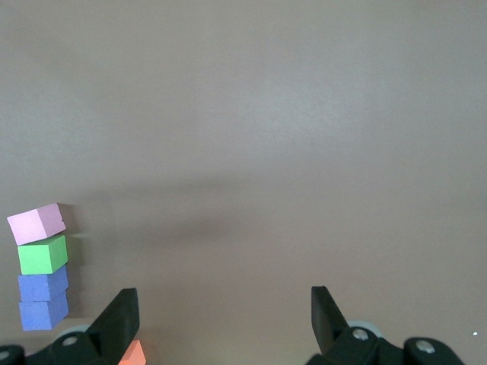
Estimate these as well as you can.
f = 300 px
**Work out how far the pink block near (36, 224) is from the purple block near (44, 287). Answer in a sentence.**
Taking depth into account, the pink block near (36, 224) and the purple block near (44, 287) are 130 mm apart.

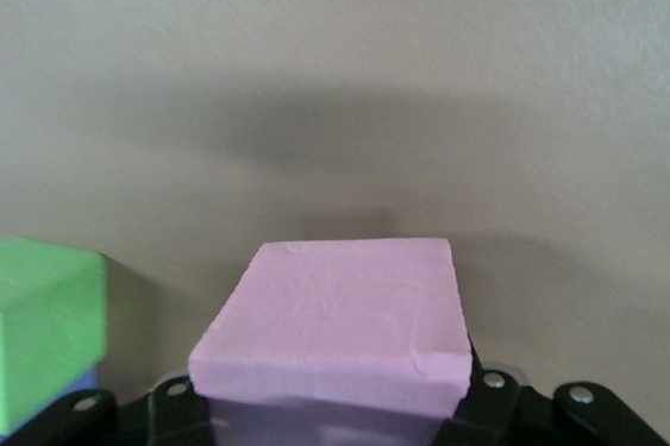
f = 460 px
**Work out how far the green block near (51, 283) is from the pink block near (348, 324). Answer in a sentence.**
Taking depth into account, the green block near (51, 283) and the pink block near (348, 324) are 184 mm apart.

